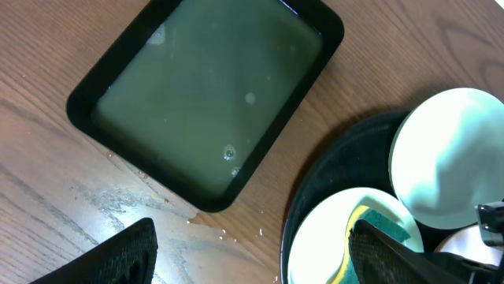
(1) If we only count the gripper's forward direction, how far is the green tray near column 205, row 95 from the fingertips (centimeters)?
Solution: 22.2 cm
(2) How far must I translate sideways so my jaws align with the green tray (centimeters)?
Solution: Left 5.6 cm
